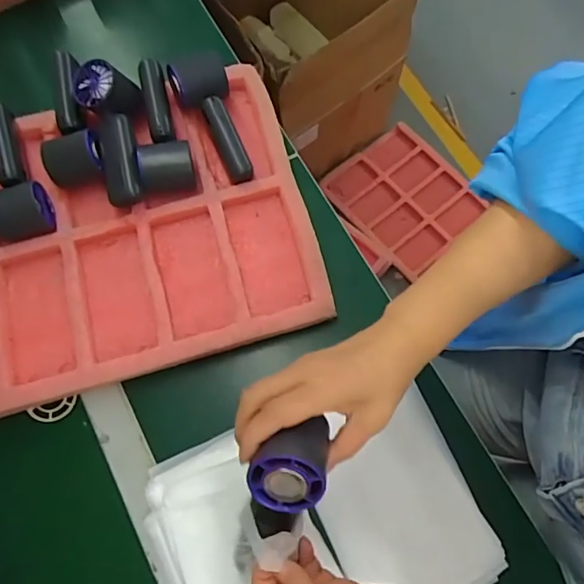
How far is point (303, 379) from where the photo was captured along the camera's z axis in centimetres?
33.9

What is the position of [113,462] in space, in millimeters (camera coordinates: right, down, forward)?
(-179, 171, 499)

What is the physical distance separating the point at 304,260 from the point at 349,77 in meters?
0.72

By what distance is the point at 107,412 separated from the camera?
1.678 ft

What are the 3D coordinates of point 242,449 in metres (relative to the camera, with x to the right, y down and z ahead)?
(-0.034, 0.107, 0.339)

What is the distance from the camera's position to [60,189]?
0.56m

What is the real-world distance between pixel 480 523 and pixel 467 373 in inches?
6.50

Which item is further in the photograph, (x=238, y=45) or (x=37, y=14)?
(x=238, y=45)

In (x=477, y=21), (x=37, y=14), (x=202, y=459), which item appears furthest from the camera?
(x=477, y=21)

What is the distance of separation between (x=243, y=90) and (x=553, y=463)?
0.51 metres

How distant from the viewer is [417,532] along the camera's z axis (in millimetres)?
500

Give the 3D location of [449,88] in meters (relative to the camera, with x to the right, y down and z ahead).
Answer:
(0.539, -0.696, 1.721)

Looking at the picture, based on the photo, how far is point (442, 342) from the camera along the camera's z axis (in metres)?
0.36

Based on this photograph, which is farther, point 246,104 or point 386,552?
point 246,104

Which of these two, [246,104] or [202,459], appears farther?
[246,104]

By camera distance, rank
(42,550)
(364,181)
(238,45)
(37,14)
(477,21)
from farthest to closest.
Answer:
(477,21)
(364,181)
(238,45)
(37,14)
(42,550)

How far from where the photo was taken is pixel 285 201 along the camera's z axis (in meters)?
0.56

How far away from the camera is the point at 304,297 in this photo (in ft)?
1.76

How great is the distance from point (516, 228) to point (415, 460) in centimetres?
28.6

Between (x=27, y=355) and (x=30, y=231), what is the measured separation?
131 mm

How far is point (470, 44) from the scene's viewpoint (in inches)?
64.75

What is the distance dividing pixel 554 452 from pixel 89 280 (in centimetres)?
47.1

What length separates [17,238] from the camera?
539 millimetres
